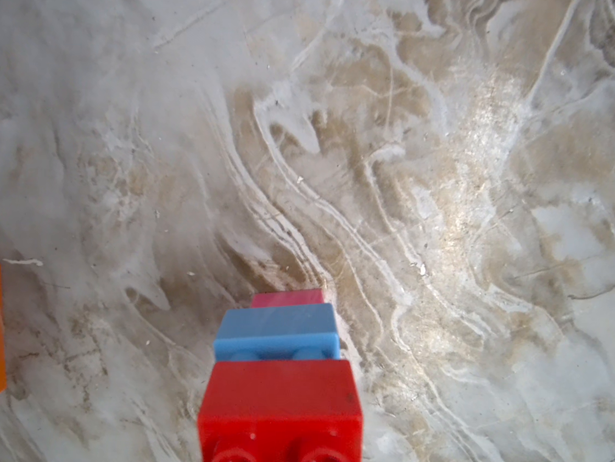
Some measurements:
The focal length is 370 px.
depth at the point at (133,390) (cm) ... 17.4
range to the point at (337,246) (cm) ... 16.4
the point at (285,420) z-depth (cm) ... 6.5
camera range to the point at (108,411) (cm) ... 17.6
